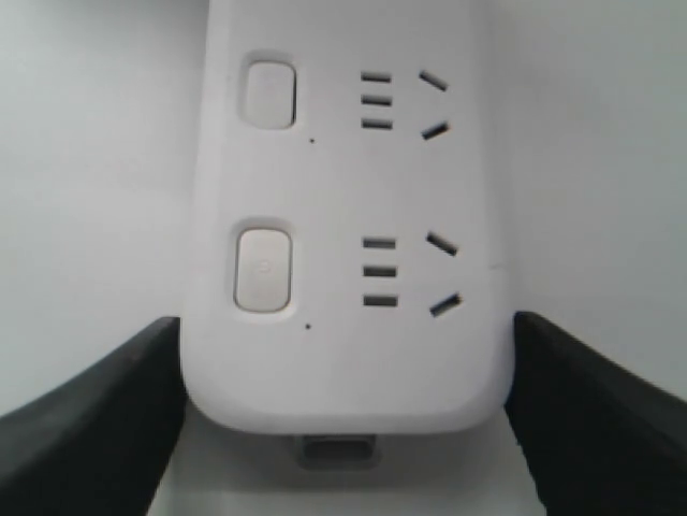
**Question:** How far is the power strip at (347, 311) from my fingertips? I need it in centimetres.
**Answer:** 2.0 centimetres

